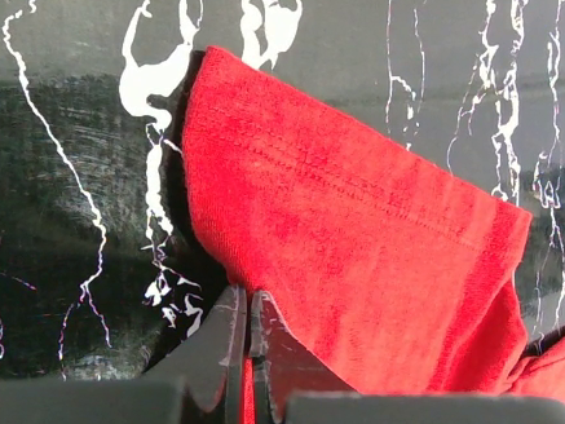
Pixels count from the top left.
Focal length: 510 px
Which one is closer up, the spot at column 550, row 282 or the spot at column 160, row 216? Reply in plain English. The spot at column 160, row 216.
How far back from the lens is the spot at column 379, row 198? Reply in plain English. 19.3 cm, roughly.
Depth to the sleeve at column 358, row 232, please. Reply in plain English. Estimated at 19.0 cm.
